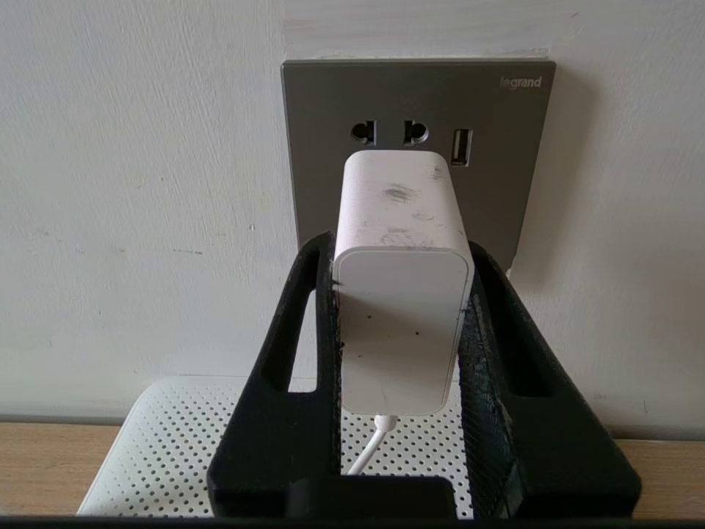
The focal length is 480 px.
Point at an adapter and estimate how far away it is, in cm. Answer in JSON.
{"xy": [399, 221], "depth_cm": 10.7}
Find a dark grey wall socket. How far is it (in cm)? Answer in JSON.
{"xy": [484, 162], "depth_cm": 15.7}
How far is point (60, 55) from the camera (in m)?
0.153
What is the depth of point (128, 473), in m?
0.199
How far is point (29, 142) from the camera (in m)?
0.172
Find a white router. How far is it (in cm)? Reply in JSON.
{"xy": [175, 440], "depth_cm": 21.1}
